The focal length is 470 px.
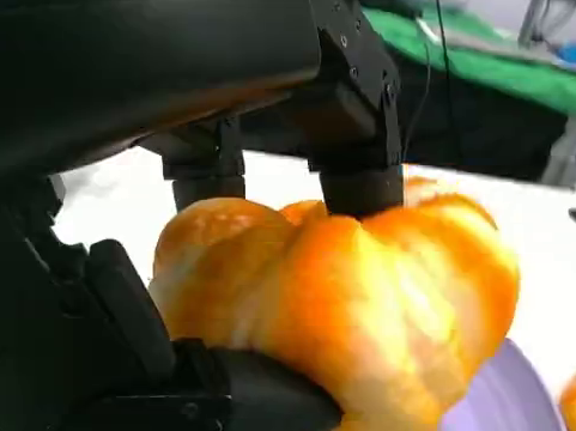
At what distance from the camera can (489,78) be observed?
0.758 m

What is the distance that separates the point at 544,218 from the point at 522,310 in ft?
0.630

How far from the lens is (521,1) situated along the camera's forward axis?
1900 millimetres

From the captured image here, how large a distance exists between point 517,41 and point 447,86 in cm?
73.7

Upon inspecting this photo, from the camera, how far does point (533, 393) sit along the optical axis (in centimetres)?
22.2

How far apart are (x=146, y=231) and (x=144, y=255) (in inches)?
1.07

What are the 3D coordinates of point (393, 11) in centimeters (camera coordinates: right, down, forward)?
(23.1, -45.1, 100.8)

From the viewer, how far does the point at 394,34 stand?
75.9 centimetres

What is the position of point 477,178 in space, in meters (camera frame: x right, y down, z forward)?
(0.219, -0.043, 0.530)

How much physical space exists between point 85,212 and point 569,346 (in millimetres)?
339

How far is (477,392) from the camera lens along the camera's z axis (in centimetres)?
23.2

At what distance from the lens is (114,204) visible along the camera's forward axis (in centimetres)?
35.2

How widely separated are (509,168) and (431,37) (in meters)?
0.282

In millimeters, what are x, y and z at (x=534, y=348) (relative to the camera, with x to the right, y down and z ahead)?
(157, 86, 289)

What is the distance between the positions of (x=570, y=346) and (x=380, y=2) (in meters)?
0.930

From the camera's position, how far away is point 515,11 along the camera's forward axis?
6.292 feet

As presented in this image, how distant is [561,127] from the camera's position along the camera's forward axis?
81.1cm

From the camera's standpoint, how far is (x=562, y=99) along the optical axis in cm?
75.8
